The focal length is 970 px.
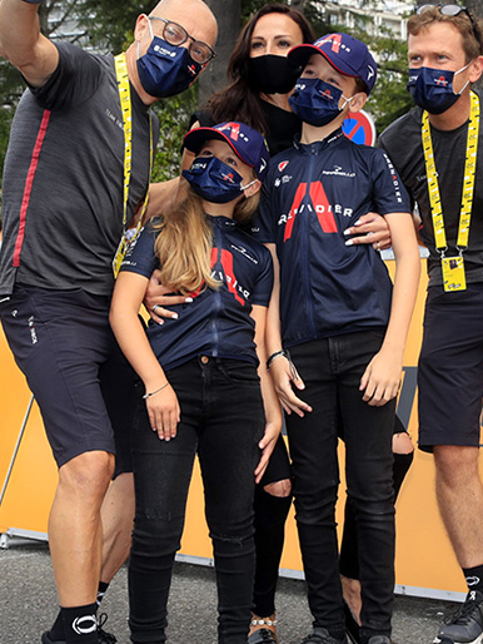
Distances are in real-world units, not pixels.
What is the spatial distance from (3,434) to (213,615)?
226 cm

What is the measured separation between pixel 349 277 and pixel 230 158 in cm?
58

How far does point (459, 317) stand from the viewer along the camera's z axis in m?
3.86

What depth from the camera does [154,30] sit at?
3329mm

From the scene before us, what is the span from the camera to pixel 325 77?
11.2 feet

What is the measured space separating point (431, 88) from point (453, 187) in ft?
1.31

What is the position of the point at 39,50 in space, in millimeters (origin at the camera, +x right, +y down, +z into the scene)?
(-606, -813, 2935)

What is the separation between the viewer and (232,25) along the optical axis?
552 inches

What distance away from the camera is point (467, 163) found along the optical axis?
379 cm

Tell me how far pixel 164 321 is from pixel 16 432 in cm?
287

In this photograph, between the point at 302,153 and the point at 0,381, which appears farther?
the point at 0,381

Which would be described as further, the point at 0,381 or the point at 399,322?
the point at 0,381

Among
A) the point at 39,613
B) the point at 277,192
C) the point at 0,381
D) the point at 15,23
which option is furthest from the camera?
the point at 0,381

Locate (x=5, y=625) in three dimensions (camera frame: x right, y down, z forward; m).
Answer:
(-0.96, 1.23, 3.95)

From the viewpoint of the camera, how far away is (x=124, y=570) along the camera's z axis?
5019mm

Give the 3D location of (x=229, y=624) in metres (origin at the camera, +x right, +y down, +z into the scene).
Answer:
(-0.04, 0.99, 3.15)

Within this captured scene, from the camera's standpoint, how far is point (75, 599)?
2990 millimetres

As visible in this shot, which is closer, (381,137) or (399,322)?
(399,322)

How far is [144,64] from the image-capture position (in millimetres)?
3307

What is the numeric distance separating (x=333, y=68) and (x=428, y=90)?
1.72 ft

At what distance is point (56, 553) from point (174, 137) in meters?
15.3

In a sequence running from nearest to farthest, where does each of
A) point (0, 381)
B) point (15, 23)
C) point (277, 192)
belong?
point (15, 23)
point (277, 192)
point (0, 381)

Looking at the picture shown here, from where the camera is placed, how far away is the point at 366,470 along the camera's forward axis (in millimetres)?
3285
